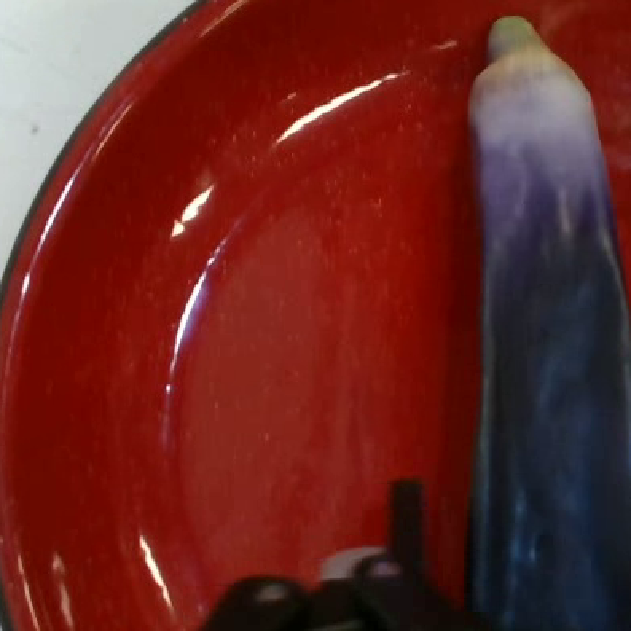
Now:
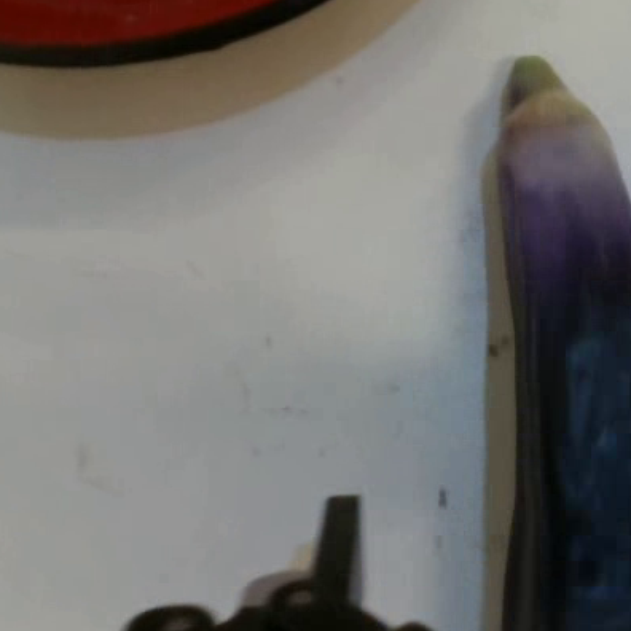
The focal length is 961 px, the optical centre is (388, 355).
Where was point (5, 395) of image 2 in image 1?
out of view
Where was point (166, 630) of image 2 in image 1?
on the gripper
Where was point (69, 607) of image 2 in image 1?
out of view
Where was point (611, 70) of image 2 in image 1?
out of view
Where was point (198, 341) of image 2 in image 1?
out of view
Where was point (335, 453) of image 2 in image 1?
out of view
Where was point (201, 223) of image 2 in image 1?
out of view
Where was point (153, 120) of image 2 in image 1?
out of view
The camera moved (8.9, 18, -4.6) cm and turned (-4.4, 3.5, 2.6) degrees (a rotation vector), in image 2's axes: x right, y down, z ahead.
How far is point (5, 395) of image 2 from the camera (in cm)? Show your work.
Same point in image 1: out of view, so can't triangulate
Depth ≈ 25.9 cm
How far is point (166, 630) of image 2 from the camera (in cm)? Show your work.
Same point in image 1: it moves with the camera, so can't triangulate
Depth ≈ 12.2 cm
